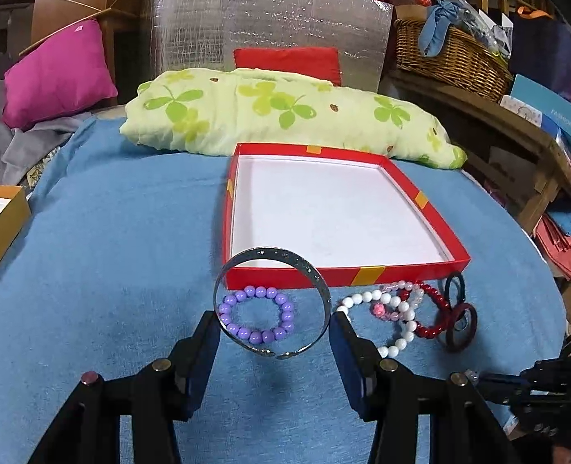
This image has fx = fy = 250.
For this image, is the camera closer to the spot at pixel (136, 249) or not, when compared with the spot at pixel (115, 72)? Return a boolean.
True
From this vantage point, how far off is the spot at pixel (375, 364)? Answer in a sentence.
Seen from the camera, the spot at pixel (375, 364) lies at a depth of 71 millimetres.
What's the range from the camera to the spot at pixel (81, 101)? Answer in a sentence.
The spot at pixel (81, 101) has a depth from the camera of 455 millimetres.
